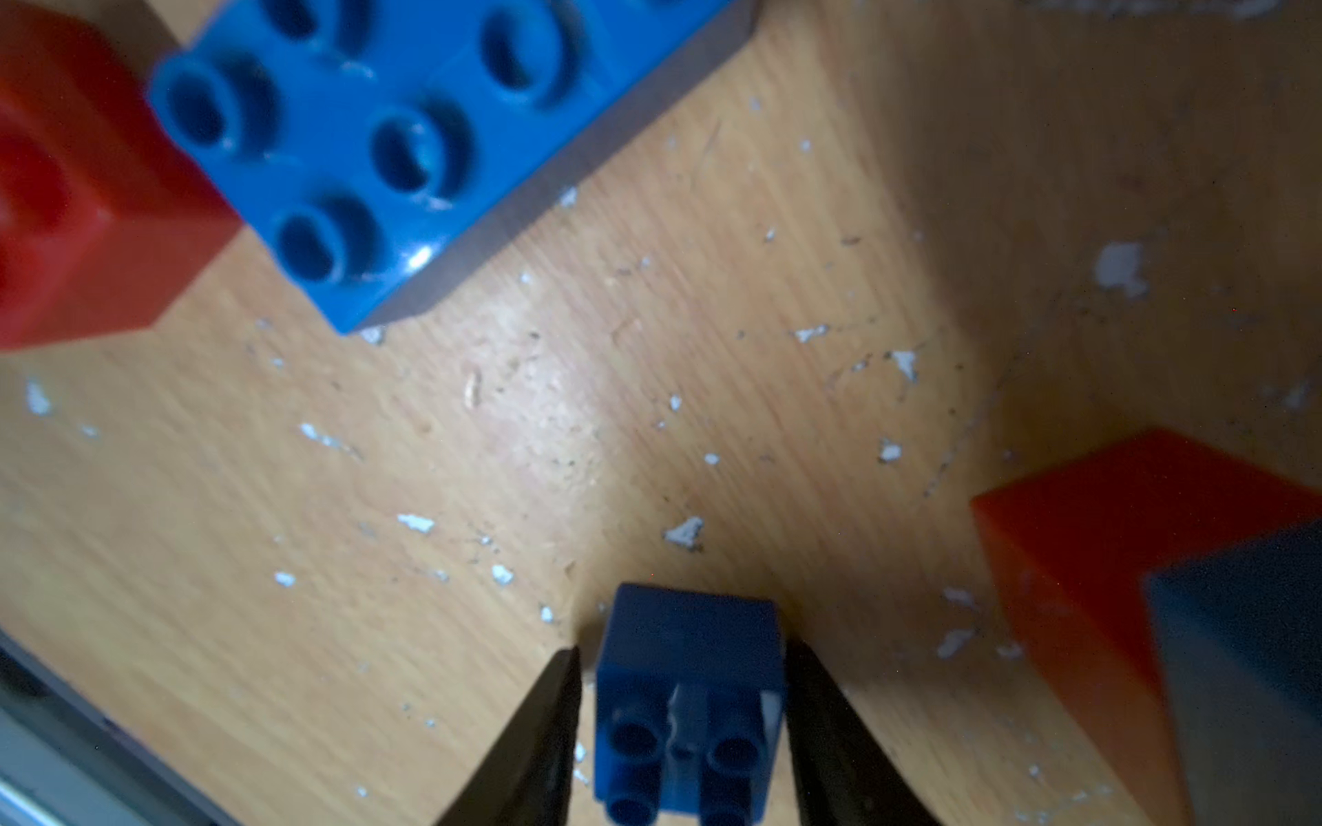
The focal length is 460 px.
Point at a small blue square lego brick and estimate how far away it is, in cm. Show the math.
Location: (690, 666)
Edge pixels: (597, 704), (783, 707)
Size in the image = sqrt((783 - 597)**2 + (707 - 704)**2) = 186 px
Actual size ~ 3.1 cm
Depth = focal length * actual size / size in the image = 460 * 3.1 / 186 = 7.7 cm
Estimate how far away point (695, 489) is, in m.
0.084
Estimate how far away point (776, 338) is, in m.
0.075
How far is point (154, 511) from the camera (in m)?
0.094
